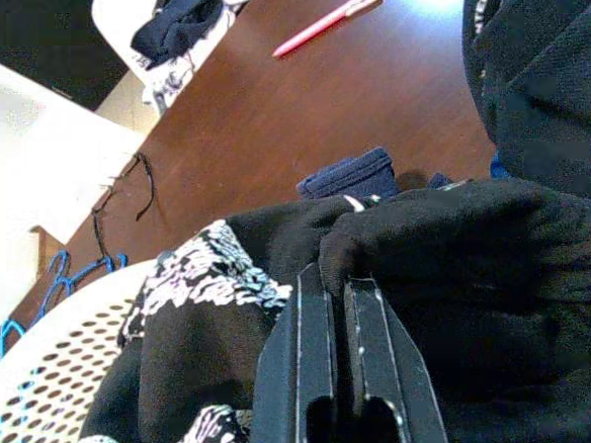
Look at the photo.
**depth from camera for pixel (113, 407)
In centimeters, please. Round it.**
14cm

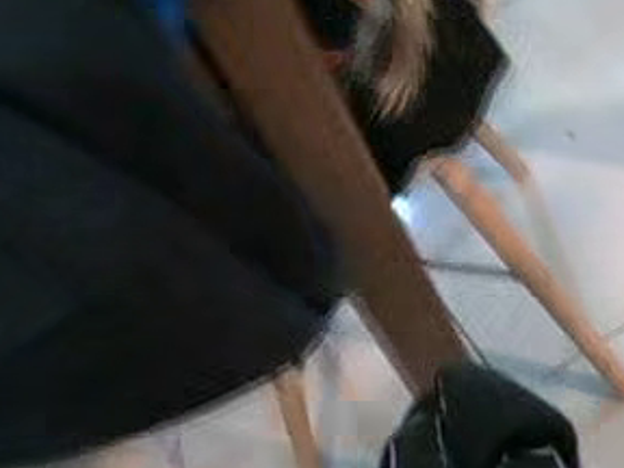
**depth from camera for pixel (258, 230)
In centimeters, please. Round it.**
32cm

